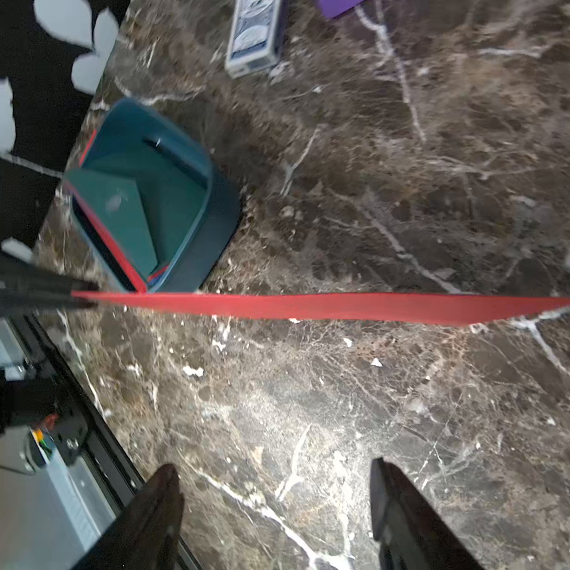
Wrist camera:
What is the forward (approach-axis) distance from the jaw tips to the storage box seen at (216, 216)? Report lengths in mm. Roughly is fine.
251
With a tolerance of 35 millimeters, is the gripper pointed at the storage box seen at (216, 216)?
no
